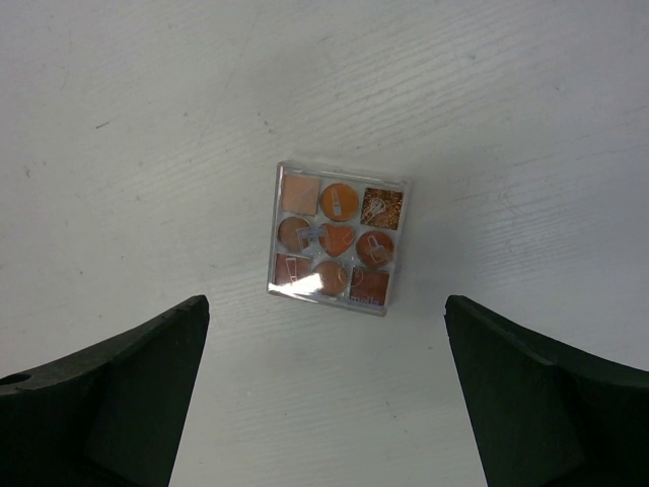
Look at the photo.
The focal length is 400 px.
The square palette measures 65 mm across.
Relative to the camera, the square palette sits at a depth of 199 mm.
